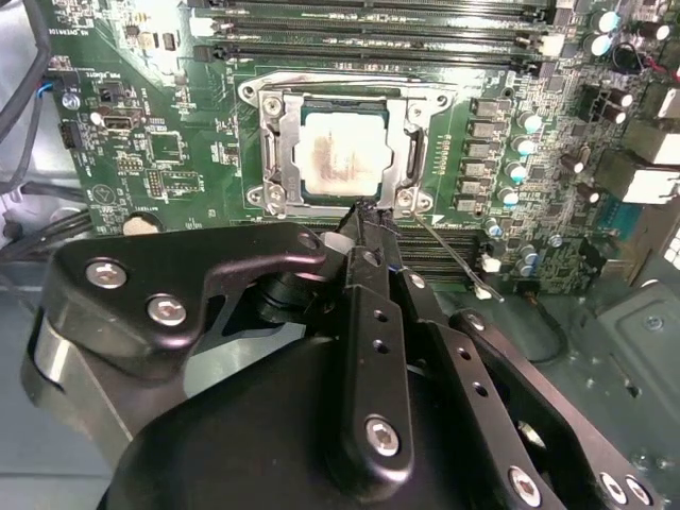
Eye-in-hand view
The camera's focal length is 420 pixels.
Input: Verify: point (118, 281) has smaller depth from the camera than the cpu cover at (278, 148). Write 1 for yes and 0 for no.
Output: 1
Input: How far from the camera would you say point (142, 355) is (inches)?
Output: 2.6 in
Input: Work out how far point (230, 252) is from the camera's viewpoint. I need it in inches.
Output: 3.6 in
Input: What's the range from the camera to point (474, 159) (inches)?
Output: 8.6 in
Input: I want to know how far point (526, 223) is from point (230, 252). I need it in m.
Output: 0.202 m
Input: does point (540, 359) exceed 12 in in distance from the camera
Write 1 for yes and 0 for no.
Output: 0
